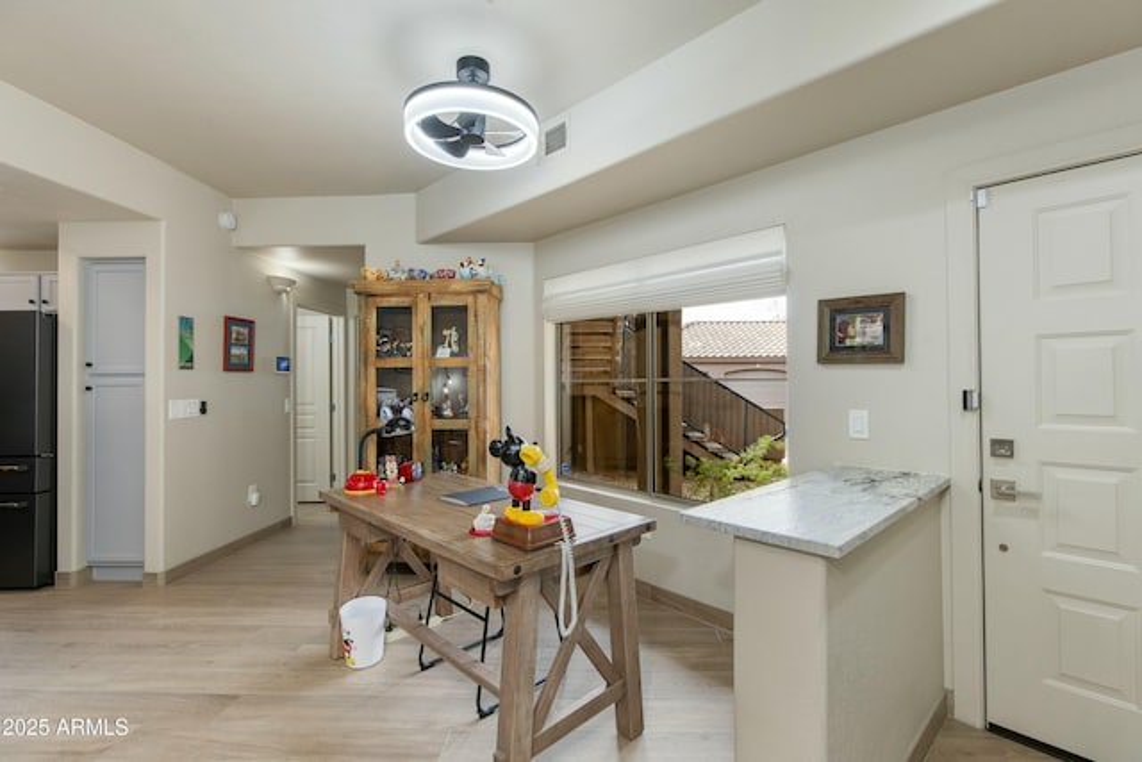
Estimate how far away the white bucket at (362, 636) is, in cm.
238.5
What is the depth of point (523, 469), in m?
1.711
